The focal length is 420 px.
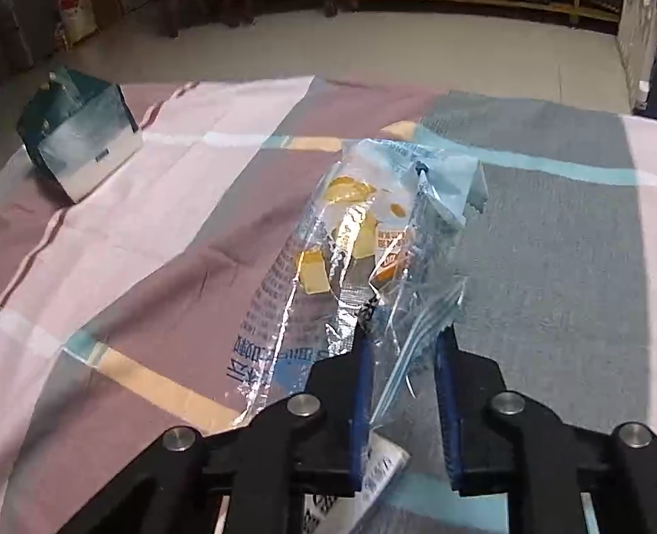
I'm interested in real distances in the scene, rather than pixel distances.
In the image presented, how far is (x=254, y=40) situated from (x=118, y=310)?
208.1 cm

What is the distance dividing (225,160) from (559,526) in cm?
30.4

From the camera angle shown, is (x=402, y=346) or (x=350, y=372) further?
(x=402, y=346)

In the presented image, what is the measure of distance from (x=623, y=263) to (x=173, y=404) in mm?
238

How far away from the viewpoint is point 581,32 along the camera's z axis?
57.49 inches

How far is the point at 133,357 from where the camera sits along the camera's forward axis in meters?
0.201

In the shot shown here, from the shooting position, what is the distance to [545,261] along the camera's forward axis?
191 mm

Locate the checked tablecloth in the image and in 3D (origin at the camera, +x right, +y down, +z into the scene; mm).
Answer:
[649, 289], at (160, 16, 165)

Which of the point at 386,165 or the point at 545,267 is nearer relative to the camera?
the point at 386,165

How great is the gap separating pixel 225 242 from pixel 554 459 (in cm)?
20.9

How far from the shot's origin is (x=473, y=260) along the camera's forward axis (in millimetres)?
202

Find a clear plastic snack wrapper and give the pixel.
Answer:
(359, 242)

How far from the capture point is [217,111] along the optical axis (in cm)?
35.6

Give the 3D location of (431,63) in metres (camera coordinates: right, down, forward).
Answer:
(0.367, -0.757, 1.384)

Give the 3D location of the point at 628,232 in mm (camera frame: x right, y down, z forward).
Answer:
(167, -16, 189)

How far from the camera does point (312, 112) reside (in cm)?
32.7

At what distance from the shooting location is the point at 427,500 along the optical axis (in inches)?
5.39

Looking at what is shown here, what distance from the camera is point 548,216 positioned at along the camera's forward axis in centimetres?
21.0

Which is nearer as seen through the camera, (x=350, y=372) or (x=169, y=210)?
(x=350, y=372)
